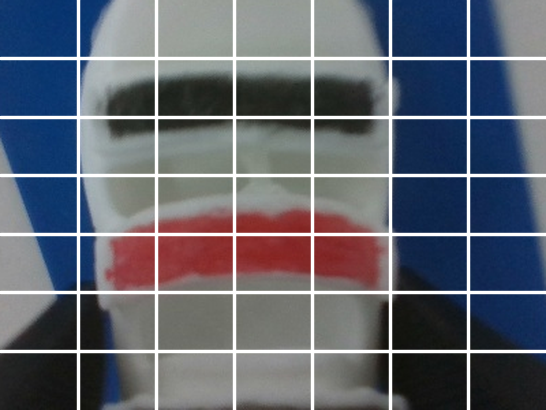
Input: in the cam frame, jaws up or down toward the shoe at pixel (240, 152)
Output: up
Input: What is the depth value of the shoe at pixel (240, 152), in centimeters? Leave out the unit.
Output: 9.8
